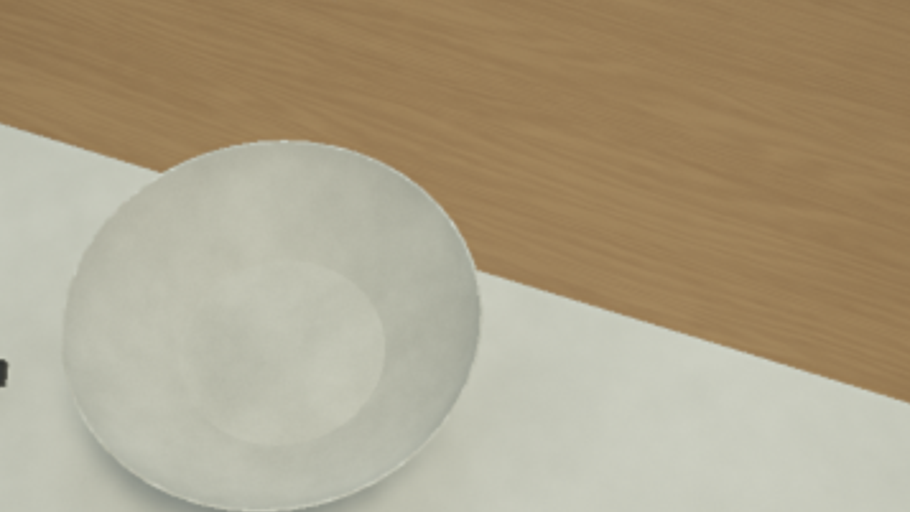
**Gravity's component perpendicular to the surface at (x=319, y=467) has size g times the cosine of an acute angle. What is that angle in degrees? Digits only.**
38

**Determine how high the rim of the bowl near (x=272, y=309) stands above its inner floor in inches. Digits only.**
1.3

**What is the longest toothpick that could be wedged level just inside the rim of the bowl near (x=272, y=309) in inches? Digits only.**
6.3

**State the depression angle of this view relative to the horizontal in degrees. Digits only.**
58

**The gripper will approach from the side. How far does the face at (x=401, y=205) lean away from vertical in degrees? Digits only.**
40

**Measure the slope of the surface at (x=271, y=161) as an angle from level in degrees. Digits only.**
54

